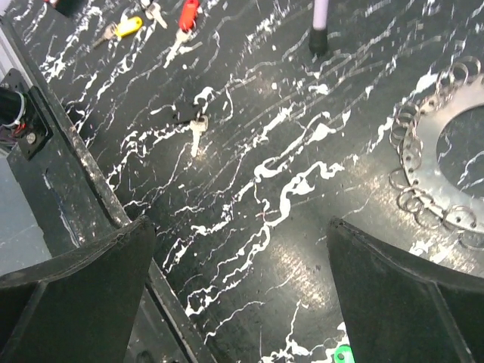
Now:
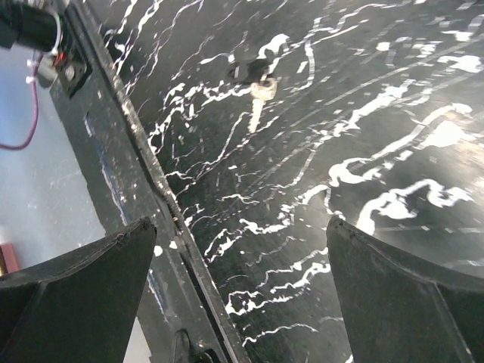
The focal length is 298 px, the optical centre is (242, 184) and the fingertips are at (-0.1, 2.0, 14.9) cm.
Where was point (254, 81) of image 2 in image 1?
[192, 120]
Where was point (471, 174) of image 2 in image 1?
[340, 153]
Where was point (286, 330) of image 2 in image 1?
[240, 312]
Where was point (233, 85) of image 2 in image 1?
[176, 125]
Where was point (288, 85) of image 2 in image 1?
[216, 118]
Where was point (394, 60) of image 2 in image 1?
[281, 93]
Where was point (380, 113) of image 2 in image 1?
[280, 126]
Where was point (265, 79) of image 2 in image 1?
[200, 116]
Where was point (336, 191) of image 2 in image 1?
[260, 185]
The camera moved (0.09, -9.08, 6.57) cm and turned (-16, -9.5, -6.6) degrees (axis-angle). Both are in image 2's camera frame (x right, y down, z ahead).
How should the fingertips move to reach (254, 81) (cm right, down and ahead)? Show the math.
Match in image 1: (192, 120)
Lens distortion: small
With the camera's turn undone = (192, 120) rotated by (16, 9.5, 6.6) degrees = (253, 23)
Parallax in y = 23 − 81 = -58 px
Pixels from centre = 23 − 184 = -161 px
Depth = (focal length × move down − pixels from centre × move ahead) / parallax = (298 × (-9.08) − (-161) × 6.57) / (-58) = (-2705.84 − (-1057.77)) / (-58) = -1648.07 / (-58) = 28.4 cm
Right of the camera = (x − centre x) × depth / focal length = (254 − 242) × 28.4 / 298 = 1.1 cm
Down from the camera = (y − centre y) × depth / focal length = (81 − 184) × 28.4 / 298 = -9.8 cm
Offset = (right, down, depth) − fingertips = (1.1, -9.8, 28.4) − (-0.1, 2.0, 14.9) = (1.2, -11.8, 13.5) cm
Is that point where the fingertips would close? no
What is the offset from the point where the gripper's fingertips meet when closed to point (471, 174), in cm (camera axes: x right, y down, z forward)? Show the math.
Match in image 1: (340, 153)
Lens distortion: small
With the camera's turn undone = (340, 153) rotated by (16, 9.5, 6.6) degrees = (417, 75)
Parallax in y = 75 − 174 = -99 px
Pixels from centre = 75 − 184 = -109 px
Depth = (focal length × move down − pixels from centre × move ahead) / parallax = (298 × (-9.08) − (-109) × 6.57) / (-99) = (-2705.84 − (-716.13)) / (-99) = -1989.71 / (-99) = 20.1 cm
Right of the camera ≈ 15.7 cm
Down from the camera ≈ -0.7 cm
Offset = (right, down, depth) − fingertips = (15.7, -0.7, 20.1) − (-0.1, 2.0, 14.9) = (15.8, -2.7, 5.2) cm
Is that point where the fingertips would close? no
